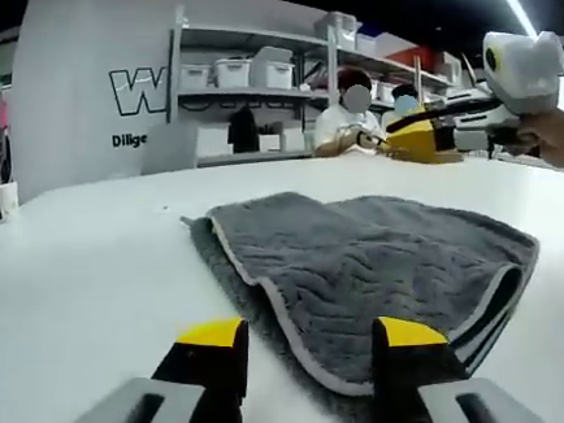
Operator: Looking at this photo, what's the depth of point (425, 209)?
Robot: 39.5cm.
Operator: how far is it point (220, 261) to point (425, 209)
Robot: 32.2cm.
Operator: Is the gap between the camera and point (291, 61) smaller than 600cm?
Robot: Yep.
